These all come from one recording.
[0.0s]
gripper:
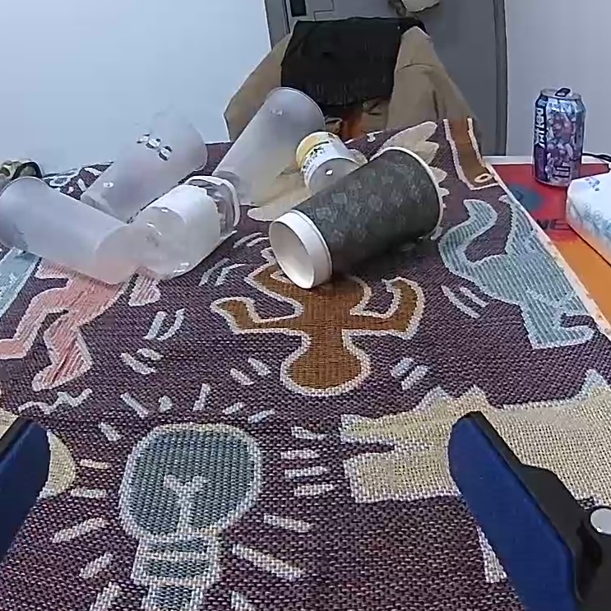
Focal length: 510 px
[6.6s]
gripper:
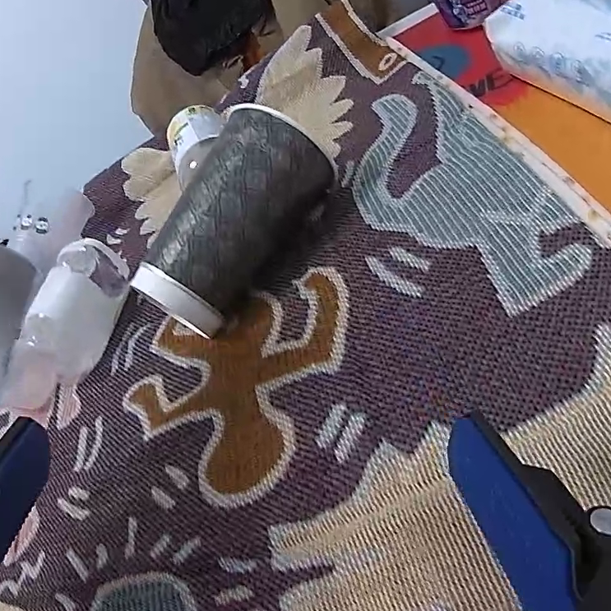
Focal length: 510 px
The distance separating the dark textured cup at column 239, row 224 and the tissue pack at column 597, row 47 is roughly 236 millimeters.
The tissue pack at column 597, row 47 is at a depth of 210 millimeters.
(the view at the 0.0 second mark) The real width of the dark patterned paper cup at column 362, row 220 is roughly 69 millimeters.
